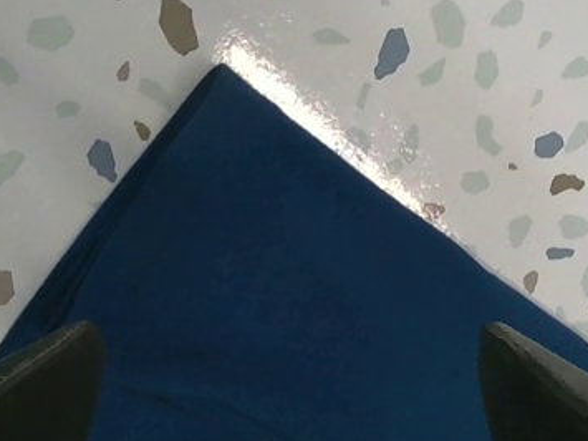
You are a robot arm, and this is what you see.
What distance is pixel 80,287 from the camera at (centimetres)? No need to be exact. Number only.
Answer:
24
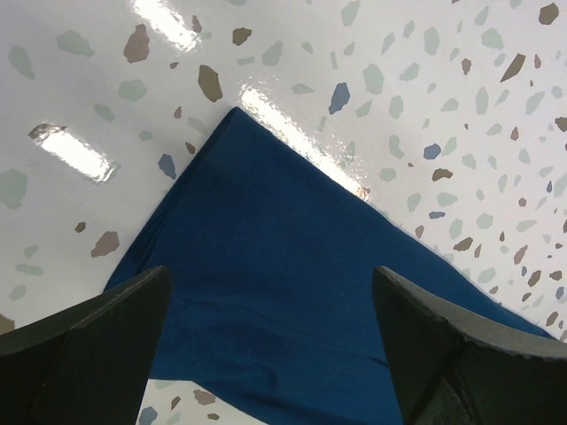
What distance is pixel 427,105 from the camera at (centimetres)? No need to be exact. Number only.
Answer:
25
